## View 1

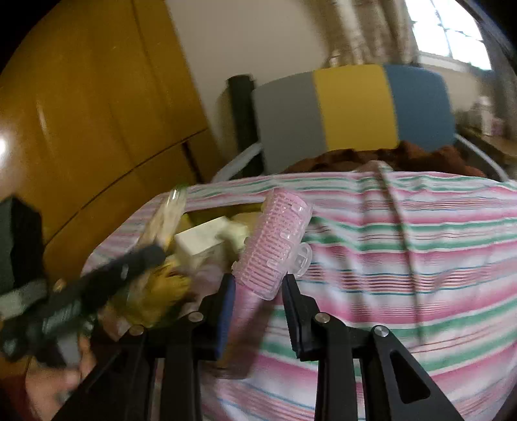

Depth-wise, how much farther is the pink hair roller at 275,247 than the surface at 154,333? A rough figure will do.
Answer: 0.05 m
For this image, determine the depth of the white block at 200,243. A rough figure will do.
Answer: 0.27 m
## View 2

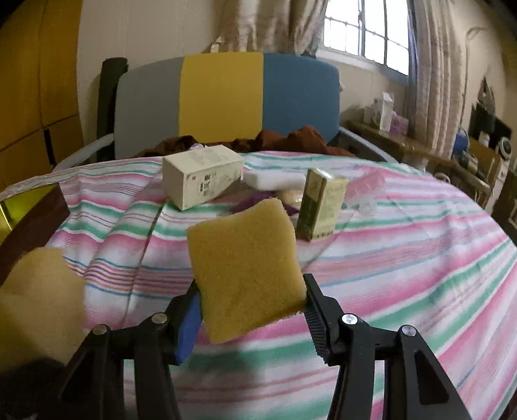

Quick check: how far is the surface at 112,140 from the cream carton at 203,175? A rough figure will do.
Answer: 0.96 m
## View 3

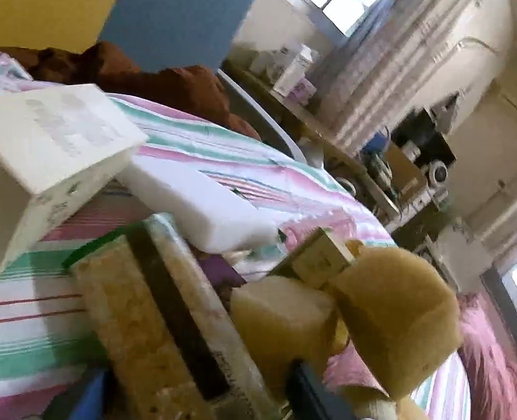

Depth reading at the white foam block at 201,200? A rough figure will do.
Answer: 0.15 m
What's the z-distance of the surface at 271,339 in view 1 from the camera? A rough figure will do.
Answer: 0.20 m
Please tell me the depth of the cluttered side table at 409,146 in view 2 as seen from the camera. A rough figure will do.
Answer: 0.76 m
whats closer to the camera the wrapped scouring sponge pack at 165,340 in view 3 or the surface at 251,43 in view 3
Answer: the wrapped scouring sponge pack at 165,340 in view 3
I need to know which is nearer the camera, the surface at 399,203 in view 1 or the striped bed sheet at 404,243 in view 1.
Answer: the striped bed sheet at 404,243 in view 1
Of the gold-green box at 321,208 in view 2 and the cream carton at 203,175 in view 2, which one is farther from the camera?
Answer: the cream carton
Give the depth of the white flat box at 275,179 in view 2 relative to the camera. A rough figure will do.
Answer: 0.23 m
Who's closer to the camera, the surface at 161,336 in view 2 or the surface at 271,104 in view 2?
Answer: the surface at 161,336 in view 2
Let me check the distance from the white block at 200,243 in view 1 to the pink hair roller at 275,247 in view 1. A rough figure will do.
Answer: 0.19 m
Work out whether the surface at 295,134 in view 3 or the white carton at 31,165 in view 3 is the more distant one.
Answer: the surface at 295,134 in view 3
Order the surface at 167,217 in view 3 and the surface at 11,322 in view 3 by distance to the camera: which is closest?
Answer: the surface at 11,322 in view 3
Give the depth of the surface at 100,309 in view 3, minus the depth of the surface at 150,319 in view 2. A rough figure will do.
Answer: 0.03 m
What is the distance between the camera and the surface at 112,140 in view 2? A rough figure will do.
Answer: 0.84 m
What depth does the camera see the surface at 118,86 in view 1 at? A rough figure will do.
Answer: 0.67 m
